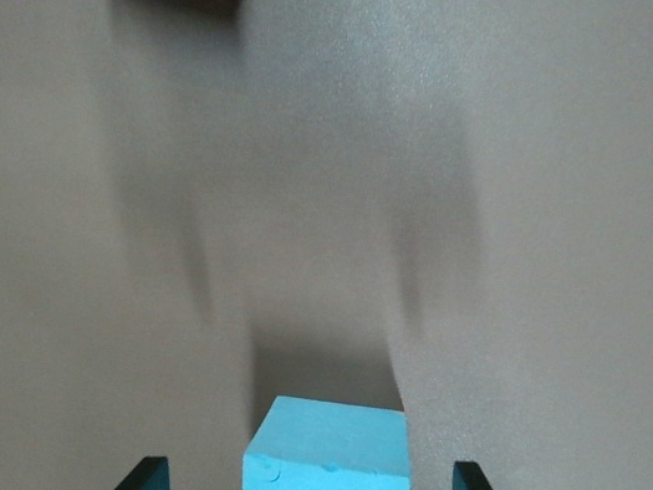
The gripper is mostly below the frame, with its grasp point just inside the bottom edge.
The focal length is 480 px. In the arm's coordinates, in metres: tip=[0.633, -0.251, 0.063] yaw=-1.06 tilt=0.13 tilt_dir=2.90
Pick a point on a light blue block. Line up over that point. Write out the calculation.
Light blue block: pixel (326, 473)
Going straight down, the gripper lands at: (316, 470)
Offset right in the picture: about 0.004 m
Offset up in the picture: about 0.000 m
Picture right, in the arm's axes = (cos(yaw), sin(yaw)) = (cos(-1.06), sin(-1.06)) = (0.489, -0.872)
Picture up, in the arm's axes = (-sin(yaw), cos(yaw)) = (0.872, 0.489)
Move = offset right * picture right + offset up * picture up = 0.004 * (0.489, -0.872) + 0.000 * (0.872, 0.489) = (0.002, -0.003) m
Goal = tip + move = (0.633, -0.251) + (0.002, -0.003) = (0.635, -0.254) m
Distance to move = sqrt(0.002^2 + (-0.003)^2) = 0.004 m
Lined up before moving (within 0.02 m)? 0.004 < 0.02, so yes
